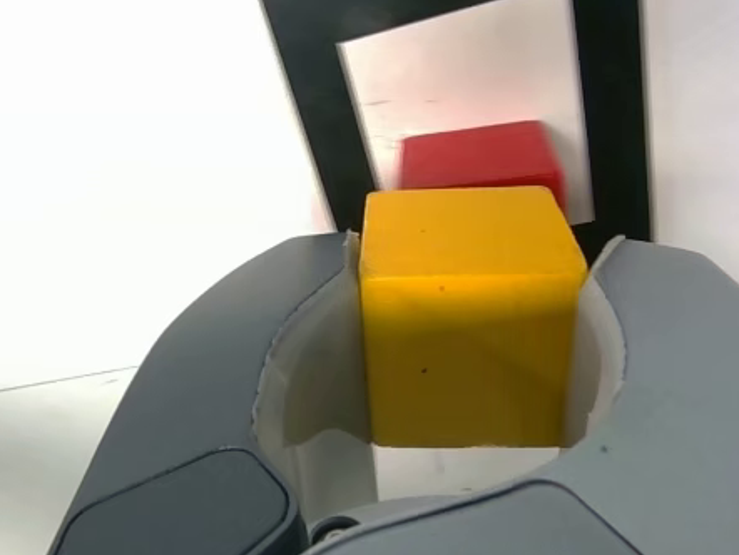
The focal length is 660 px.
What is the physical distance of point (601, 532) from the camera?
57 mm

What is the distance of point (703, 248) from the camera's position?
0.207m

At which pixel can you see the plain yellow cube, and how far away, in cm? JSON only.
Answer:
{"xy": [467, 315], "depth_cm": 10.8}

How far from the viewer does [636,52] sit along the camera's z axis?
0.586 feet

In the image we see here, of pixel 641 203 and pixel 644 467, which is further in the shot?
pixel 641 203

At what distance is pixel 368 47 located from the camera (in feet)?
0.598

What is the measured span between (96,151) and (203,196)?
3.5 cm

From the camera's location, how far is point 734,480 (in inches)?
2.40

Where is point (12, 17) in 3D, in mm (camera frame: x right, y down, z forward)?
(-101, -73, 184)

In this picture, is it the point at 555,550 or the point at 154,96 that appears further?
the point at 154,96

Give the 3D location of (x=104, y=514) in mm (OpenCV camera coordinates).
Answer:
(-29, 25, 69)

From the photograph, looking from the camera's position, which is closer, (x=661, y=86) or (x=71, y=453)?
(x=661, y=86)

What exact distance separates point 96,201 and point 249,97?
0.064m

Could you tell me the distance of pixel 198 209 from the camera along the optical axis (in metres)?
0.210

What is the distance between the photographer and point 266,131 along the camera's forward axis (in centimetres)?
19.6

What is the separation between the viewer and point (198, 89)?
19.1cm

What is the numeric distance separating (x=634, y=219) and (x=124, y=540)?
7.09 inches

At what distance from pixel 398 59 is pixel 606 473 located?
0.145 meters
